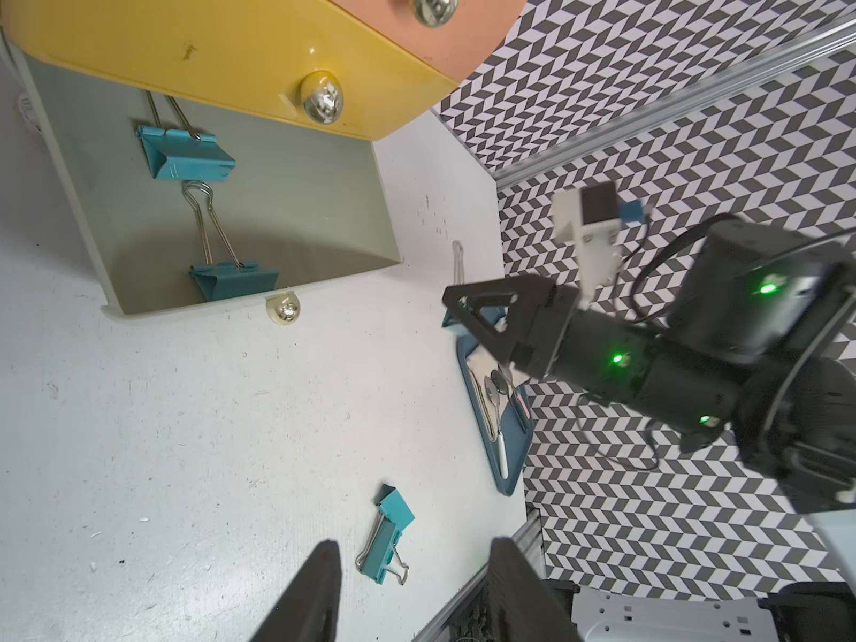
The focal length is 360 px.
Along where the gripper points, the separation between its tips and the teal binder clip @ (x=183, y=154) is 20.5 centimetres.
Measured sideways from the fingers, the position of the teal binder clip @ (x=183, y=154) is 14.3 centimetres to the left.
